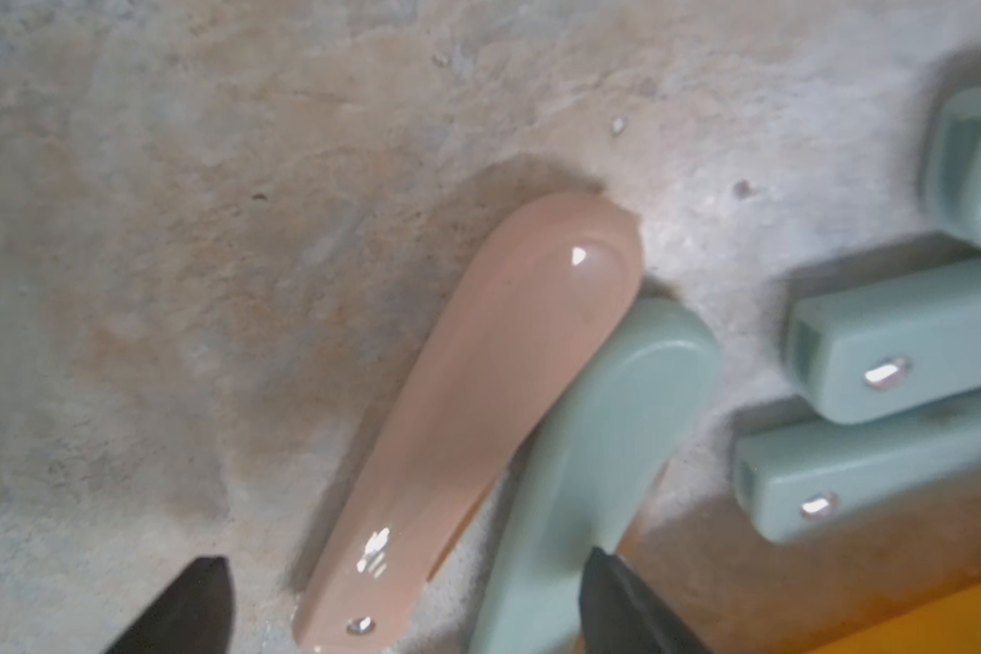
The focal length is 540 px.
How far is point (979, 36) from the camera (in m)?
0.068
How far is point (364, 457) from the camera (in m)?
0.096
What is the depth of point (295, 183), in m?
0.075
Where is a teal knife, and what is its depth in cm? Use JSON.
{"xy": [636, 398], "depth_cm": 8.2}
